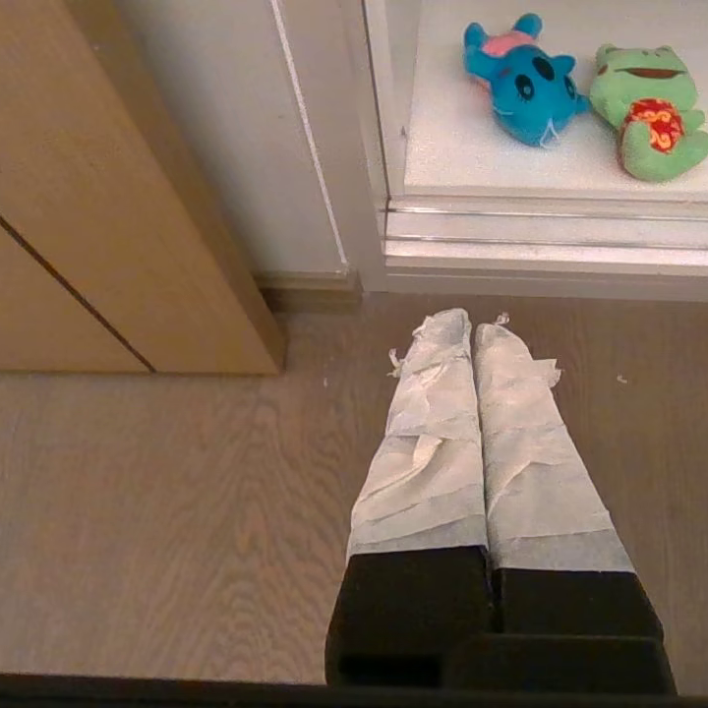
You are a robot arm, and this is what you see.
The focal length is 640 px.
In the actual world, the frog near (642, 94) is how far from the blue plush toy near (537, 101)? Answer in centimetres. Leave out the unit. -> 12.6
Before I do anything, I need to know how wide the frog near (642, 94) is. Answer in centimetres. Leave out the unit. -> 11.2
What is the true length of the frog near (642, 94), not its size in pixels? Answer in centimetres. Leave out the unit. -> 17.8
depth of the frog near (642, 94)
Answer in centimetres. Leave out the unit. -> 76.3
